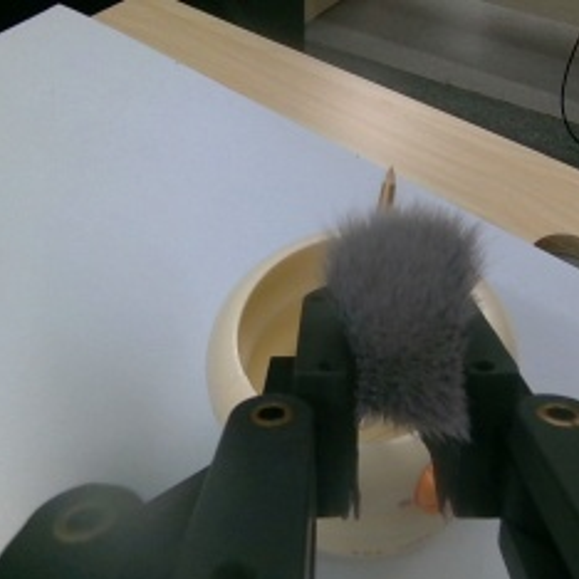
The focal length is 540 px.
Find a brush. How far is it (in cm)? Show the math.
Location: (407, 308)
Endpoints: (341, 314), (469, 326)
Size in the image = √((469 - 341)² + (326 - 314)²) = 129 px
Actual size ≈ 2.1 cm
Distance = focal length · actual size / size in the image = 540 · 2.1 / 129 = 8.8 cm
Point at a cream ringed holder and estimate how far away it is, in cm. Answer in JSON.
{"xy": [263, 335], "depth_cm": 19.2}
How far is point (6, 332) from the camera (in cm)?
29.9
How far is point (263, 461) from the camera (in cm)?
6.2
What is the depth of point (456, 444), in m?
0.08
